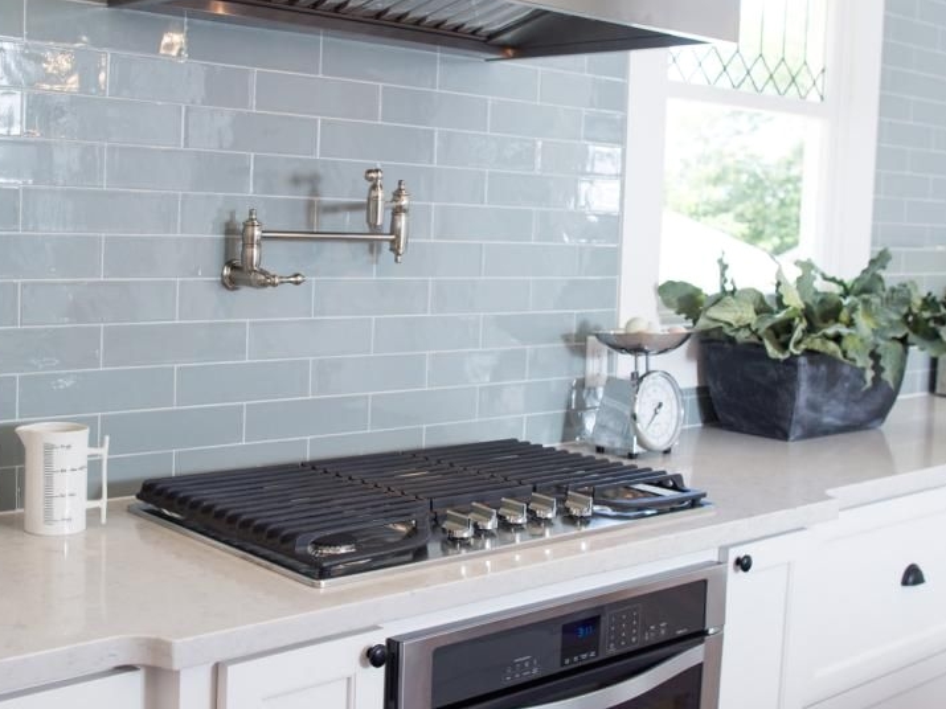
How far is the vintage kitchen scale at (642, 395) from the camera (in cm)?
272.1
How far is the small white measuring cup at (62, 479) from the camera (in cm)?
190.5
